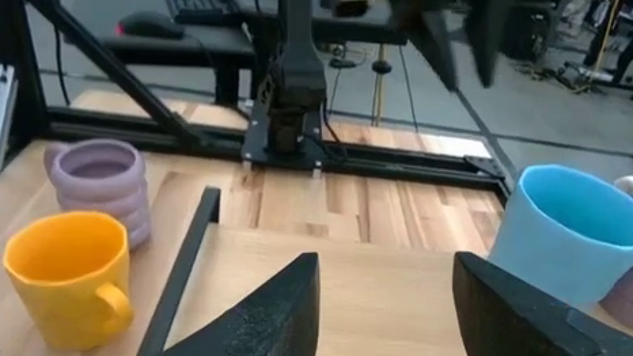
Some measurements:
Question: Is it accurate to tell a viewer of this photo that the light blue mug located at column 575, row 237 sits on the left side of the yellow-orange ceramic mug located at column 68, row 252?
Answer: no

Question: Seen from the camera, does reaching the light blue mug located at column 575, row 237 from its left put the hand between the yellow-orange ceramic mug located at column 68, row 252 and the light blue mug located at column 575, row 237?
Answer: yes

